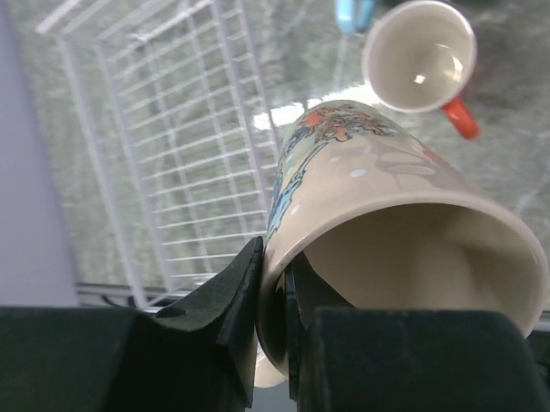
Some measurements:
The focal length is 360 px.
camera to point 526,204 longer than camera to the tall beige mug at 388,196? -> Yes.
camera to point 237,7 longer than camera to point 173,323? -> Yes.
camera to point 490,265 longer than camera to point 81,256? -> No.
